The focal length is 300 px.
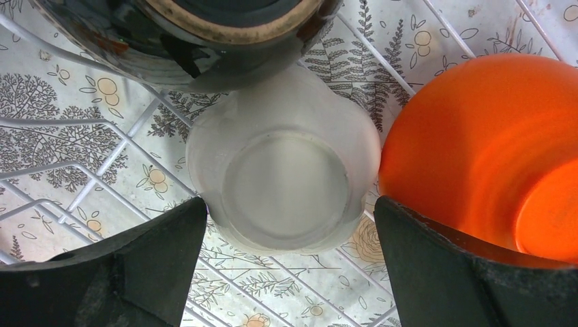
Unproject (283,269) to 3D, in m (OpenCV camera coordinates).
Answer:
(-0.006, 0.073, 0.209)

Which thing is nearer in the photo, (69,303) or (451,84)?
(69,303)

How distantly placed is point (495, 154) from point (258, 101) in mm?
94

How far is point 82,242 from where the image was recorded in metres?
0.204

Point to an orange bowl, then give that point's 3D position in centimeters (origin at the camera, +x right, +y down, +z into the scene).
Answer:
(477,150), at (7.2, -0.6, 11.3)

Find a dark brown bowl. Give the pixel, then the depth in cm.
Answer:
[205, 33], 6.8 cm

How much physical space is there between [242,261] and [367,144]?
0.126 meters

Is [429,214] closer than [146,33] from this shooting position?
No

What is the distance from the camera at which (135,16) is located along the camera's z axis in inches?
2.54

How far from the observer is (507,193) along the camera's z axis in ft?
0.346

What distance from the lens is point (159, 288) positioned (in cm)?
9.8

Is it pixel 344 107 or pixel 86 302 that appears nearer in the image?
pixel 86 302

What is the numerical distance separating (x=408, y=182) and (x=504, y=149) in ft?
0.131

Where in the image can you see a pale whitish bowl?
[286,184]

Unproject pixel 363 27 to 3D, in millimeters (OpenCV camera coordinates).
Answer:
(39, -76, 159)

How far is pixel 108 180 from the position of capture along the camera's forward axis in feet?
0.621

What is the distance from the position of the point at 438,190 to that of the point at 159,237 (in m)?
0.110

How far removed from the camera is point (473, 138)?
11.4 centimetres

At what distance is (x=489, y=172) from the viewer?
10.9cm

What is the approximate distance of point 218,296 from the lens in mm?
218
